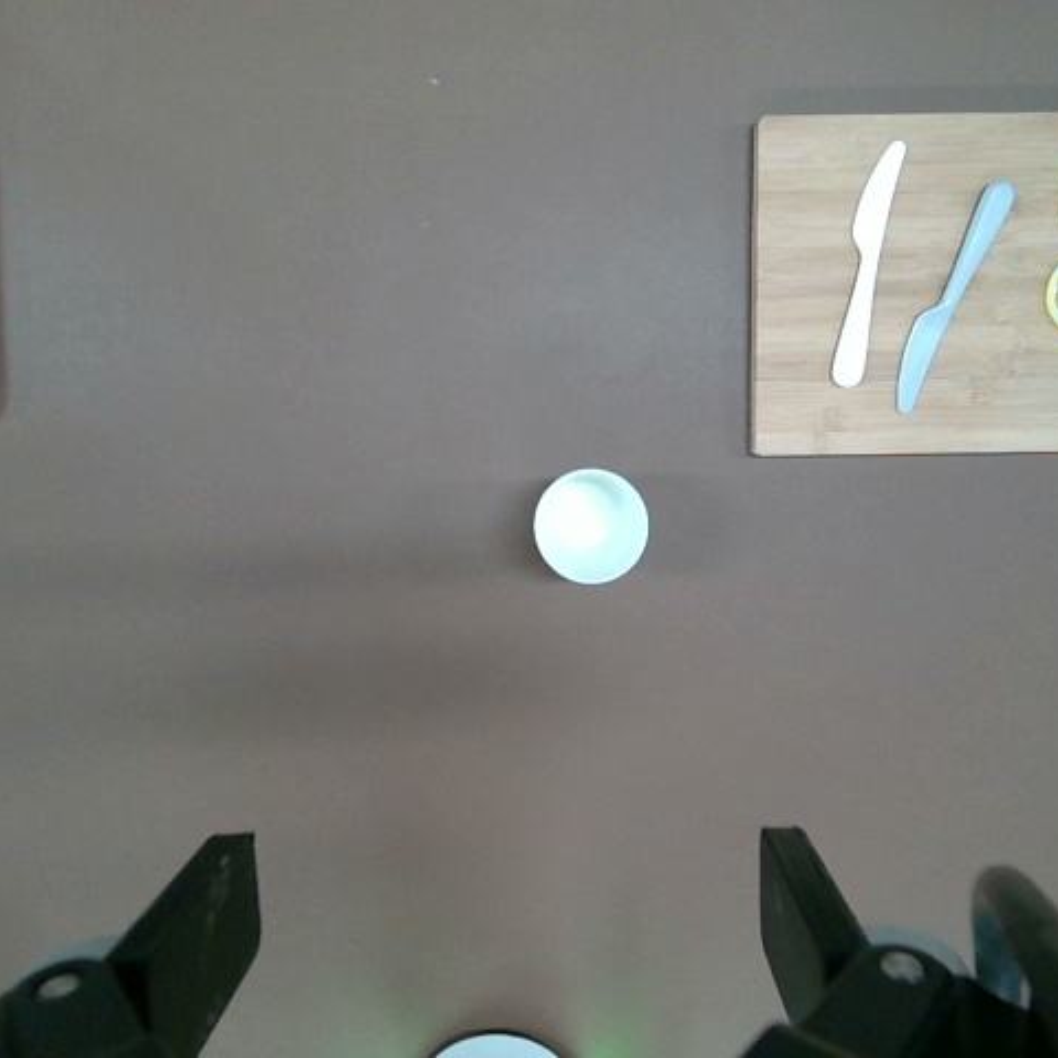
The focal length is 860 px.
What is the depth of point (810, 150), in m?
0.60
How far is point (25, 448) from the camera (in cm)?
63.8
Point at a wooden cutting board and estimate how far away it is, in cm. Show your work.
Pixel: (979, 283)
Opposite edges: (985, 113), (985, 452)
Apparent size = 452 - 113 = 339 px
Physical size ≈ 24.1 cm
Distance from the camera = focal length * physical size / apparent size = 860 * 24.1 / 339 = 61.1 cm
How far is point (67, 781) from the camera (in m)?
0.68
